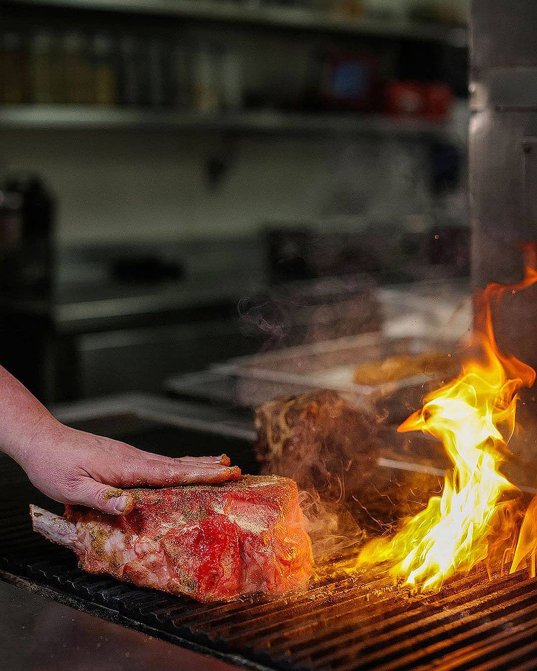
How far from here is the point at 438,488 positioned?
1997mm

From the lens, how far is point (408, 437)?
2.29 m

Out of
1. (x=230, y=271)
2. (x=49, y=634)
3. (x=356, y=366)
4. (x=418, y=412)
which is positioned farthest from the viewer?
(x=230, y=271)

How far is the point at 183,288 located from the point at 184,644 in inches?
144

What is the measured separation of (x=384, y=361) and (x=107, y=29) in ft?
10.6

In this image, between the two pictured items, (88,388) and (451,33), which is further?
(451,33)

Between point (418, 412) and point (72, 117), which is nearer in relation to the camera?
point (418, 412)

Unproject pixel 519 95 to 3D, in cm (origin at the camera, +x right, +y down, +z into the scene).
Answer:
(51, -49, 202)

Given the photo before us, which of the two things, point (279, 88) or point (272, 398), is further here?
point (279, 88)

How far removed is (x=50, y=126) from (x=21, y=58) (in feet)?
2.08

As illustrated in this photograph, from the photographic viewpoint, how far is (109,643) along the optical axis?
1368 mm

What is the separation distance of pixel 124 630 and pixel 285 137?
519 cm

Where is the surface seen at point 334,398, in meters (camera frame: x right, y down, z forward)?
(0.14, 0.14, 2.13)

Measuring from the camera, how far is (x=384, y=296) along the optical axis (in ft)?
13.4

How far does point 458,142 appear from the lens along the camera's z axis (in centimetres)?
675

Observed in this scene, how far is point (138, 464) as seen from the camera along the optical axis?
166cm

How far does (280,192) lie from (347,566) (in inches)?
194

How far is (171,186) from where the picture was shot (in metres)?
5.84

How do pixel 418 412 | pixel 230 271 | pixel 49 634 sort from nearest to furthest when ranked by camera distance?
1. pixel 49 634
2. pixel 418 412
3. pixel 230 271

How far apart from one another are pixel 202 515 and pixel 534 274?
3.02 feet

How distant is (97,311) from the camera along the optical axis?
4434 mm

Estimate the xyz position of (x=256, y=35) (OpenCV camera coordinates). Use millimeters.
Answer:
(-74, -1815, 6027)

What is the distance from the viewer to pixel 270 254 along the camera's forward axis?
18.7 ft
